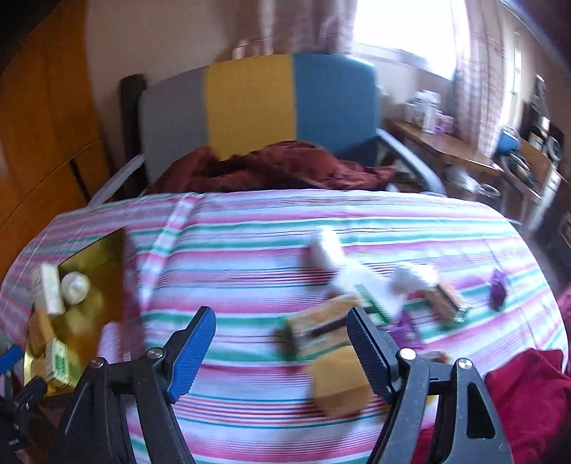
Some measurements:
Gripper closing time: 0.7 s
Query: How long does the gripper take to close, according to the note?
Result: The gripper takes 0.7 s to close.
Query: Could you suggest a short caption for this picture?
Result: Small household items lie scattered across a striped bedspread.
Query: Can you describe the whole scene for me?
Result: This is a bedroom seen from above the foot of a bed, with dark gripper fingers reaching in from the bottom. Assorted small items are scattered over the bed's cover, and an open container holding more things sits on the left. A padded headboard, a bunched-up cloth and a cluttered table by a window are in the background.
Query: From this vantage point, how far off is the point at pixel (321, 328)? In mm, please.
Result: 224
Query: What depth does the camera see the point at pixel (327, 253) at? In mm, please.
Result: 296
Query: the depth at the tray at pixel (96, 257)? In mm, please.
Result: 319
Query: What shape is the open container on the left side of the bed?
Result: Rectangular, like an open box
